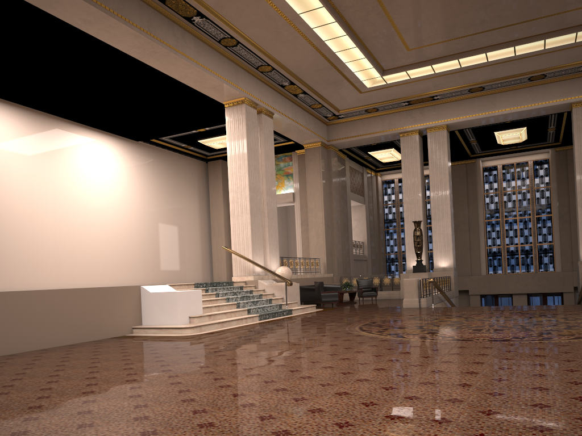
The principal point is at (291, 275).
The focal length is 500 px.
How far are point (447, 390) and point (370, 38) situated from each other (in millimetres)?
12240

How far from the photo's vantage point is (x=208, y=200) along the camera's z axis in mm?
22588

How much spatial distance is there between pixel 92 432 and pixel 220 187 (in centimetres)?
1944

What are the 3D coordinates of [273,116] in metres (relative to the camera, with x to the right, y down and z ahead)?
(-0.58, -5.17, 16.30)

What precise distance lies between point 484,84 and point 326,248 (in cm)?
805

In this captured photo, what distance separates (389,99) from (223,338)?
13.1 m

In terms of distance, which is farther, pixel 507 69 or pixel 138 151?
pixel 138 151

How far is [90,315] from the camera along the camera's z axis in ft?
29.8

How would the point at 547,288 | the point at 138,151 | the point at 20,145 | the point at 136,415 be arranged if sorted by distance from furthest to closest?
the point at 547,288, the point at 138,151, the point at 20,145, the point at 136,415

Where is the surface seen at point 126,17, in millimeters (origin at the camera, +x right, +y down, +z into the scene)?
(-3407, -5338, 10367)

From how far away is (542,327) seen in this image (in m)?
7.98

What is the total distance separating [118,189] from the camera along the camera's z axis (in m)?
17.7

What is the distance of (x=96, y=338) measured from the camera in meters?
9.19

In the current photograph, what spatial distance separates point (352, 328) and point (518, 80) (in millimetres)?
12434

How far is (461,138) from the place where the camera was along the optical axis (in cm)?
2097

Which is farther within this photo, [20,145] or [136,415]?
[20,145]

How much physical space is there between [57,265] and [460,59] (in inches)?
540

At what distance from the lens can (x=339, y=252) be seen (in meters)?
20.8

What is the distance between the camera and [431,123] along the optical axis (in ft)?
60.7

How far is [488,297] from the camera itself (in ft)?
79.8

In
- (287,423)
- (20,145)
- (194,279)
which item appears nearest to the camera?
(287,423)

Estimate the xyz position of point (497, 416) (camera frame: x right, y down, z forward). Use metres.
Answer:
(1.33, 0.91, 3.23)

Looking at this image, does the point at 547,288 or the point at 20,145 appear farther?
the point at 547,288
